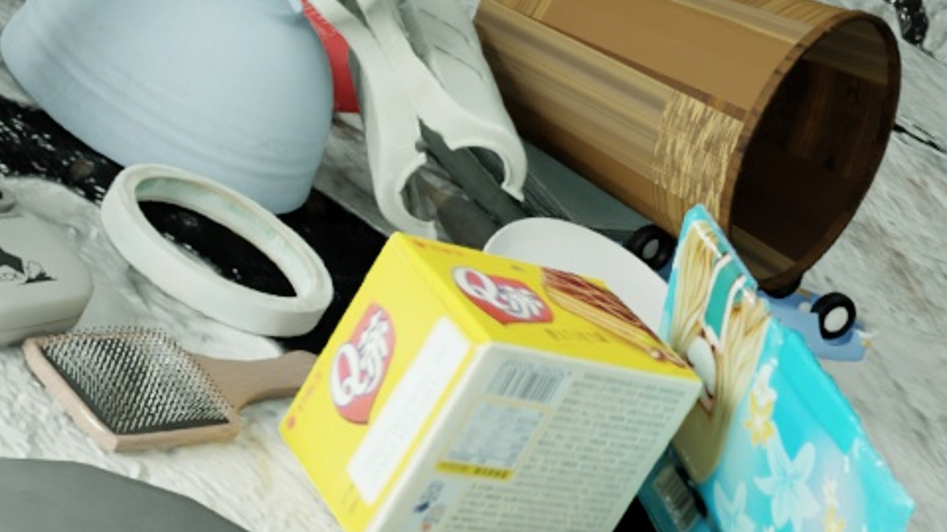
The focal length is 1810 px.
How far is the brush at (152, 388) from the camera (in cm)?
58.9
